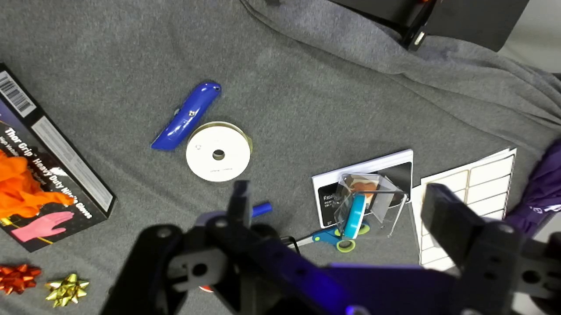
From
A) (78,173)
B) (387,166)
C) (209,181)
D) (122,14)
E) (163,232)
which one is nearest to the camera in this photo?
(163,232)

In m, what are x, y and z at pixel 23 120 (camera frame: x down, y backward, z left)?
(-0.049, -0.402, 0.320)

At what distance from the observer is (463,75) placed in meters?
0.546

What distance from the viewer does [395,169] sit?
63.0 centimetres

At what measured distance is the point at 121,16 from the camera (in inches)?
16.40

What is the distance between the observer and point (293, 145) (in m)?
0.564

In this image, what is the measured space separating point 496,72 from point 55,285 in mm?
860

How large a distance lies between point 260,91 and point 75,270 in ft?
1.548

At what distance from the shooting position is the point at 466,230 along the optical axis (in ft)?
0.415

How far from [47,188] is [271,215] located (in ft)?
1.195

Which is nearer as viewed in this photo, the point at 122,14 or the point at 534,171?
the point at 122,14

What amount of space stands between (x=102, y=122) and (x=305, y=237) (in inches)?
17.16

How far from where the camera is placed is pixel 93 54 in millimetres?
432

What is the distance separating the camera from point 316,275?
0.083 metres

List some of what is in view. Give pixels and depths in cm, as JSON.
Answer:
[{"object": "blue cutter", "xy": [188, 116], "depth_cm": 48.5}]

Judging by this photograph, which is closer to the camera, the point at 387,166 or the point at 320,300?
the point at 320,300

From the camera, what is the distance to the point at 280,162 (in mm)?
574

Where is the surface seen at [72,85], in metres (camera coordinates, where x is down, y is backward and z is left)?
(-0.102, -0.445, 0.287)
